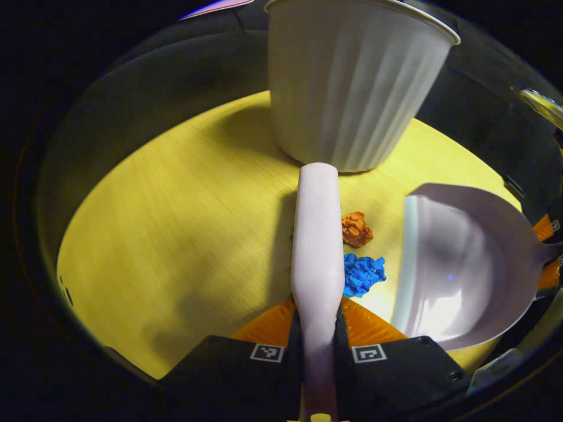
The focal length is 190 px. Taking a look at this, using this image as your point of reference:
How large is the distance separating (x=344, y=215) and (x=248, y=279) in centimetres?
12.2

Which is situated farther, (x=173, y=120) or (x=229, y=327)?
(x=173, y=120)

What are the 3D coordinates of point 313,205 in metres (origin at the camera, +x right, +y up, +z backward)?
(0.023, 0.005, -0.133)

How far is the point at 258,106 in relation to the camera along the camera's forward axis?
35.0 cm

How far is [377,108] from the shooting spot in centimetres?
12.3

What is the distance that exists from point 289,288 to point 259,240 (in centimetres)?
6.0

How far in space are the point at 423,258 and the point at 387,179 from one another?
0.413 feet

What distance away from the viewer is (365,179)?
218 millimetres

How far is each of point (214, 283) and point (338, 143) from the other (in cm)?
19.8

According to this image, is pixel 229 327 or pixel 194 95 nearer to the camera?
pixel 229 327

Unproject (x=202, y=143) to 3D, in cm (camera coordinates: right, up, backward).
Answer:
(-13.8, 12.8, -28.0)

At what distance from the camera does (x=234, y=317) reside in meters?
0.141

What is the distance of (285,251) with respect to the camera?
0.175 metres

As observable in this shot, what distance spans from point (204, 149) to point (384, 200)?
27.6 centimetres

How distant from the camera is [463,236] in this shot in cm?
15.4

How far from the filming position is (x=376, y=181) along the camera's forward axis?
21.5cm

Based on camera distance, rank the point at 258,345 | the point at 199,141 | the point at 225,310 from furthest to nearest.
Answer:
the point at 199,141, the point at 225,310, the point at 258,345

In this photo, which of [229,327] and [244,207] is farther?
[244,207]

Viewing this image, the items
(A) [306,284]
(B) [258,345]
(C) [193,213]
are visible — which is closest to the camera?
(B) [258,345]

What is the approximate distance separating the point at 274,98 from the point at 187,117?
9.80 inches

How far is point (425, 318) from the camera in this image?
11.5 centimetres

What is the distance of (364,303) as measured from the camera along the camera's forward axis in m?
0.139

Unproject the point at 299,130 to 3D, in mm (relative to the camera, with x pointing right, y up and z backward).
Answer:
(16, 96, -180)
